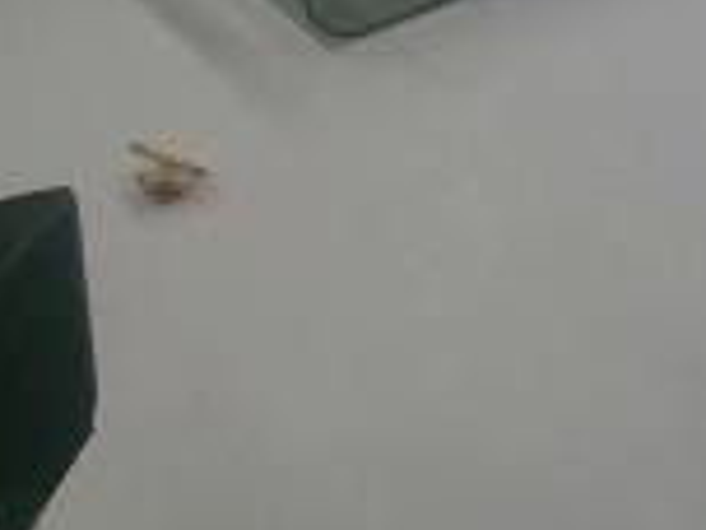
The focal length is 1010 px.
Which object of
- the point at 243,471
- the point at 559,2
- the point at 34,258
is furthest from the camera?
the point at 559,2

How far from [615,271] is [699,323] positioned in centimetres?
2.1

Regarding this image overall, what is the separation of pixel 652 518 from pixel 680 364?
3.4 cm

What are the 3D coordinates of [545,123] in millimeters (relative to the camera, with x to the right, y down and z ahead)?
(49, -36, 249)

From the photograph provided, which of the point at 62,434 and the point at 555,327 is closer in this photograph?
the point at 62,434

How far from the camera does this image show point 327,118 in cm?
25.5

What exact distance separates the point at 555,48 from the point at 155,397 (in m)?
0.146

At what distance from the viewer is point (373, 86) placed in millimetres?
263

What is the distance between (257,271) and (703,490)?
0.099m

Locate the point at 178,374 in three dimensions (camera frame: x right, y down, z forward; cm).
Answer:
(-3.3, 2.1, 20.1)

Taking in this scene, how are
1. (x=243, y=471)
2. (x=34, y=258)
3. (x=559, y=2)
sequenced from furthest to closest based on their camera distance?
(x=559, y=2)
(x=243, y=471)
(x=34, y=258)

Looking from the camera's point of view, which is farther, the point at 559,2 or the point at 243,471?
the point at 559,2

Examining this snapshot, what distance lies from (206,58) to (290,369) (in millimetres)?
114

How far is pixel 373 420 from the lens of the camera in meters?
0.190

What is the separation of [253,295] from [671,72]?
0.129 m

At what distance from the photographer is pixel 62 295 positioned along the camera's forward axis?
86 mm

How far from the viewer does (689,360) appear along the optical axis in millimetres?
195

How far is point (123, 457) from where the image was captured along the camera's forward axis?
188mm

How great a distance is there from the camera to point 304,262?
0.219 m

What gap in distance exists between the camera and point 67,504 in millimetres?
182

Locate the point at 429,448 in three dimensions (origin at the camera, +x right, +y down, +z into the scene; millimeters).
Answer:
(14, 32, 185)

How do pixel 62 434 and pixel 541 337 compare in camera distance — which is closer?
pixel 62 434

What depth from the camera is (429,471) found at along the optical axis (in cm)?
18.1
